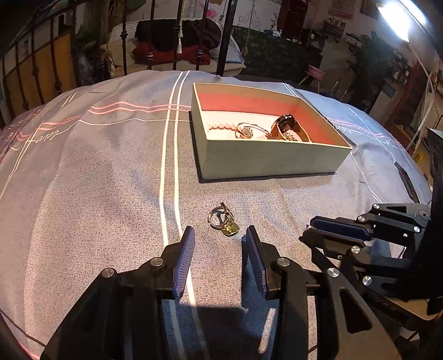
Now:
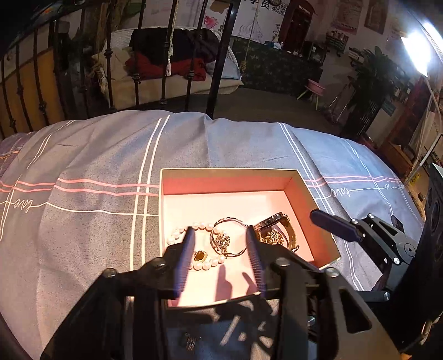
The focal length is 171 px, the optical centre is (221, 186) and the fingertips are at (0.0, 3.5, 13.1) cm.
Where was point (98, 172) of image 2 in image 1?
[132, 98]
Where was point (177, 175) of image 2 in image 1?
[207, 89]
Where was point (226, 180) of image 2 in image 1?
[246, 98]
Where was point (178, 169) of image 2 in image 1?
[208, 84]
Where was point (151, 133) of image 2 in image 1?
[177, 78]
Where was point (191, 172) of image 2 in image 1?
[218, 87]
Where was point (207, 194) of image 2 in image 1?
[229, 111]
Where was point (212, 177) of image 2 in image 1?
[235, 94]
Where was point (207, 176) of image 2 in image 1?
[230, 93]
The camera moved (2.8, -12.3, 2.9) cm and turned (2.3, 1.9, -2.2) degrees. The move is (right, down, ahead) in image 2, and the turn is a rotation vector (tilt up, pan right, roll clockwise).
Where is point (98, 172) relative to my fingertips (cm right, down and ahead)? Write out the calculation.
Match in image 1: (132, 98)
Lens distortion: too large to triangulate
Depth by eye ≈ 20.0 cm
Right of the camera ≈ -17.9 cm
Down from the camera ≈ -2.0 cm
From the fingertips = (right, down, depth) - fingertips = (-17.9, -2.0, 20.0) - (0.0, 3.5, 13.1) = (-17.9, -5.5, 6.9) cm
Would closing now pinch that exact spot? no
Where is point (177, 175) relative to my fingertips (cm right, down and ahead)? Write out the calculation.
Match in image 1: (207, 89)
Lens distortion: too large to triangulate
Depth by eye ≈ 19.9 cm
Right of the camera = (x - centre x) × depth / focal length = (177 - 221) × 19.9 / 171 = -5.1 cm
Down from the camera = (y - centre y) × depth / focal length = (175 - 186) × 19.9 / 171 = -1.3 cm
From the fingertips = (right, down, depth) - fingertips = (-5.1, -1.3, 19.9) - (0.0, 3.5, 13.1) = (-5.1, -4.8, 6.8) cm
Would closing now pinch that exact spot? no
